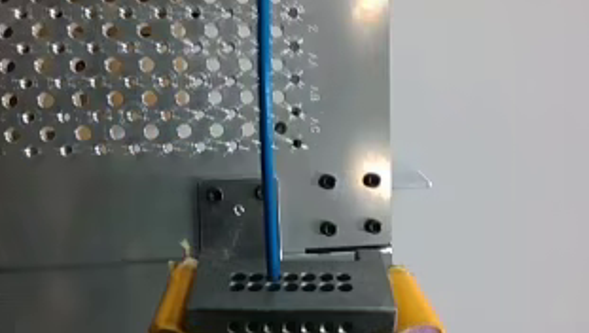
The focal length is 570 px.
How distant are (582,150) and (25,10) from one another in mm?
386

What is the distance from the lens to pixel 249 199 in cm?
35.4

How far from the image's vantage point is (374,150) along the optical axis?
0.37 meters

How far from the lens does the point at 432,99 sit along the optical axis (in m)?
0.41

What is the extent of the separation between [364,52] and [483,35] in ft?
0.32

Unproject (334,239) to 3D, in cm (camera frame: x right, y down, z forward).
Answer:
(2.6, 4.7, 36.8)

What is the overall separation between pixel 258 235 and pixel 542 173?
0.714ft

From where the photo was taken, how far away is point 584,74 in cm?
42.2

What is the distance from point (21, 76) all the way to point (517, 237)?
352 millimetres

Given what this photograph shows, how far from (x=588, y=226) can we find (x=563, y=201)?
0.092 feet

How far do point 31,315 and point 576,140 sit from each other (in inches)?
15.40

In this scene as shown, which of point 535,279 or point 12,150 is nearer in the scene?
point 12,150

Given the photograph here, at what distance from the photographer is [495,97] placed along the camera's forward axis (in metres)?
0.41

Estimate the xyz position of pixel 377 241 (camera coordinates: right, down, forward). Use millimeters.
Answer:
(55, 49, 372)

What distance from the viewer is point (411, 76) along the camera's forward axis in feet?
1.32

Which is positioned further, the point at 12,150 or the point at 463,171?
the point at 463,171

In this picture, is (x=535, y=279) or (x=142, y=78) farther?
(x=535, y=279)

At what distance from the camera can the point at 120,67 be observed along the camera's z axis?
0.35 meters

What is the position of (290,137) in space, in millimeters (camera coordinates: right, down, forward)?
(-2, -19, 363)

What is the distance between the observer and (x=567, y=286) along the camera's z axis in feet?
1.42

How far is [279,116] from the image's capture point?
0.36m
